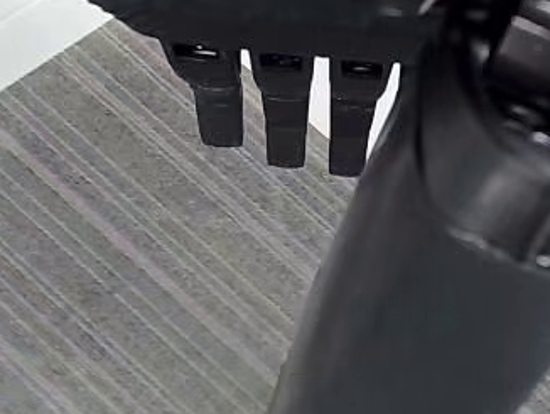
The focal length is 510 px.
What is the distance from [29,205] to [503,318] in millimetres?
657

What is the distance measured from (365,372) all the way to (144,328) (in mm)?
584

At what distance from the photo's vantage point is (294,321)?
2.076ft

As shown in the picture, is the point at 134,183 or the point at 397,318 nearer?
the point at 397,318

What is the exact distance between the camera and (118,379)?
601 mm

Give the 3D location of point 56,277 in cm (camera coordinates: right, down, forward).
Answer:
(-23.2, 7.6, 62.1)

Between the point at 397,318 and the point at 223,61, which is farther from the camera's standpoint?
the point at 223,61

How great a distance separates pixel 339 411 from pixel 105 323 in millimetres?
580

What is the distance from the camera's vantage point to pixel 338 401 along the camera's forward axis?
0.07 metres

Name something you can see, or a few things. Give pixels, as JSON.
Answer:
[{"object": "grey striped floor", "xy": [12, 330]}]

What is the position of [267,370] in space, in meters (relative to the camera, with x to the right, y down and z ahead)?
(-0.006, 0.188, 0.615)

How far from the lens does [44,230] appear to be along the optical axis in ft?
2.08

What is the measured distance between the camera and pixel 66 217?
2.110ft

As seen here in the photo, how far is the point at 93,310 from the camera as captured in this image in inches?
24.23

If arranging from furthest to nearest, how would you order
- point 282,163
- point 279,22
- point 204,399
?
point 204,399 > point 282,163 > point 279,22

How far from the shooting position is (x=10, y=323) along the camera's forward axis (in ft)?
1.99

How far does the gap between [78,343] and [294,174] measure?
305 millimetres

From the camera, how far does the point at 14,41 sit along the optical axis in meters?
0.66
